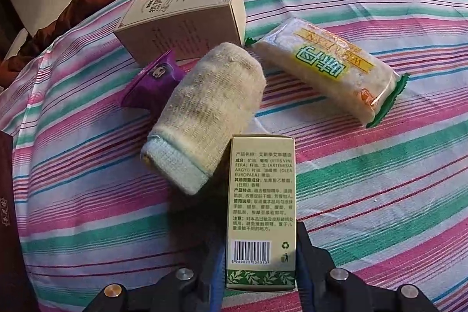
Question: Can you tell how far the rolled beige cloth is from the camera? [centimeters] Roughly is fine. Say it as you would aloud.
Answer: Ten centimetres.

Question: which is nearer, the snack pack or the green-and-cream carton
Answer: The green-and-cream carton.

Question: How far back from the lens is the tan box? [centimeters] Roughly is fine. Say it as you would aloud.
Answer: Thirteen centimetres.

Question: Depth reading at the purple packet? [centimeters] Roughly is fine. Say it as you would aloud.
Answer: Thirteen centimetres.

